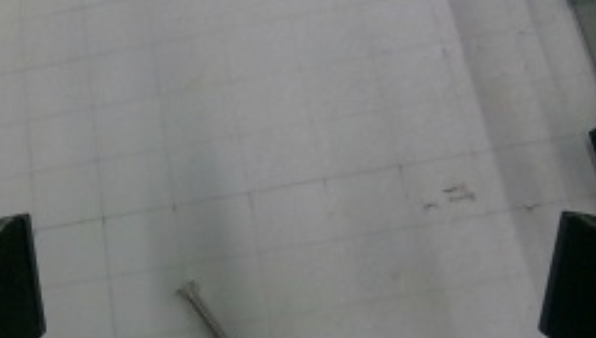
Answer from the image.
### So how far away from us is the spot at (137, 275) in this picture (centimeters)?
15.9

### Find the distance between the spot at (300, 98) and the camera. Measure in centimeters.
17.8

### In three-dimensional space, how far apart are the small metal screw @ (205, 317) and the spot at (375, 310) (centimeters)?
5.1

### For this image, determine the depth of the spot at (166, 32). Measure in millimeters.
185

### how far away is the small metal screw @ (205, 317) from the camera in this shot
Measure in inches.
6.1

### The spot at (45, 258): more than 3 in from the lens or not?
Yes

